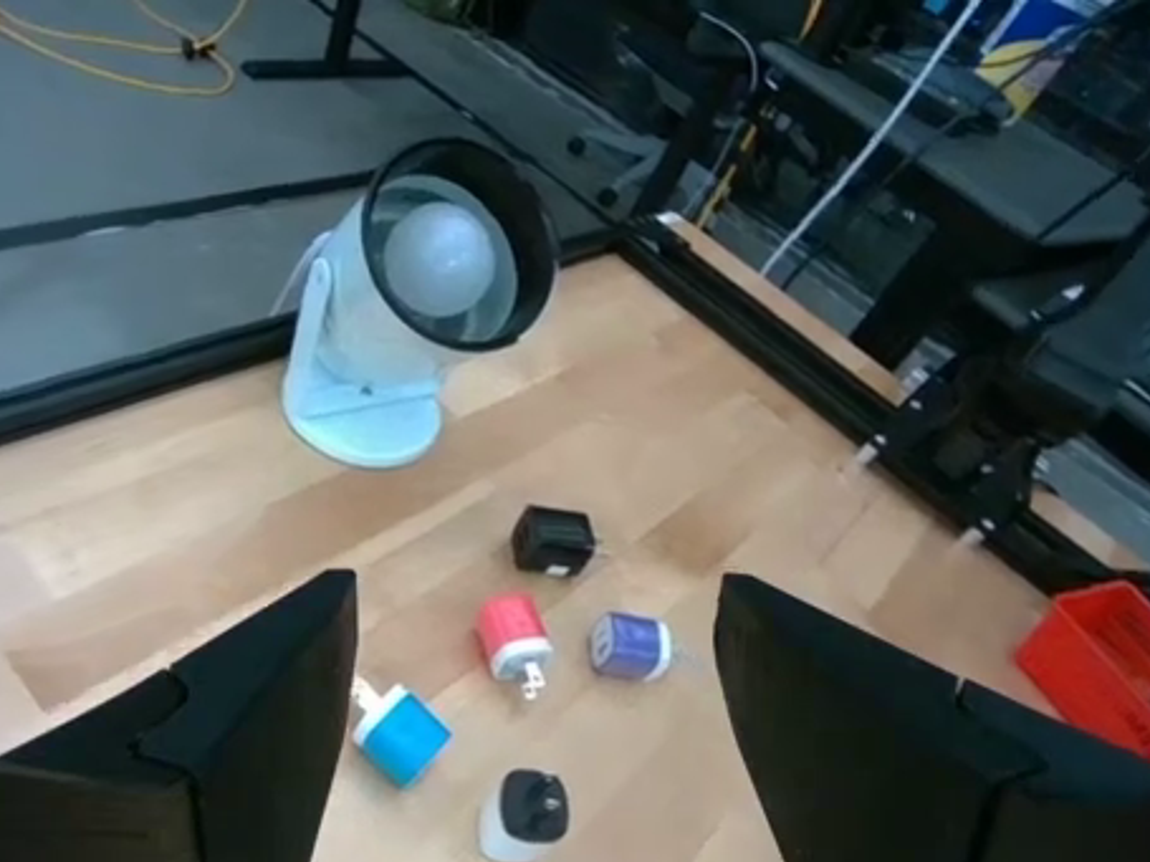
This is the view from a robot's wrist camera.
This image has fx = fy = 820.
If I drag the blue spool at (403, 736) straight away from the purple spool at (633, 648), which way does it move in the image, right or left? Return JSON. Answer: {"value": "left"}
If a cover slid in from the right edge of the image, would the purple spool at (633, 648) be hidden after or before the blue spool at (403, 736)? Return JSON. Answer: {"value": "before"}
